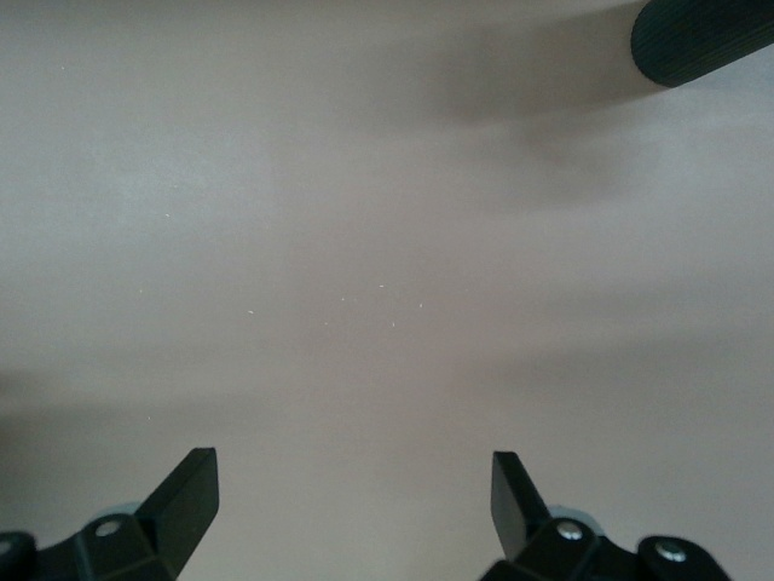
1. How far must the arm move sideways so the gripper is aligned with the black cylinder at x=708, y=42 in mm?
271 mm to the right
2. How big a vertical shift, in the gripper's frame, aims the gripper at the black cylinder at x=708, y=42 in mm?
235 mm up
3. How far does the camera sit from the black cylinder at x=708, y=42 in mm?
376 mm
